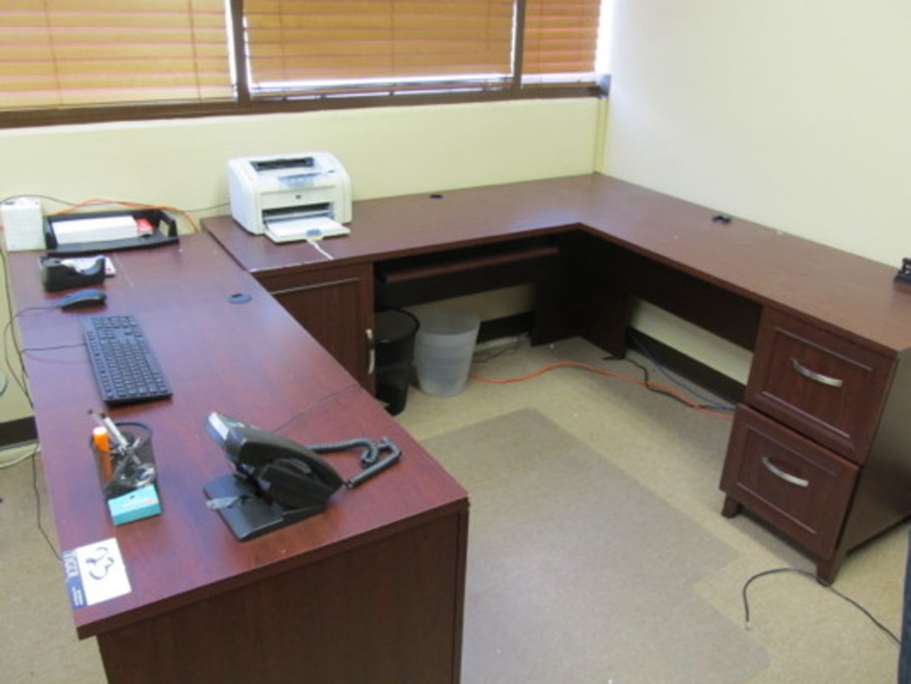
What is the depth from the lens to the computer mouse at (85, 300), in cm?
197.3
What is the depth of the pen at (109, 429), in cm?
132.9
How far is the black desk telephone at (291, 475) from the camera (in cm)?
121.6
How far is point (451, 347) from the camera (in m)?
3.086
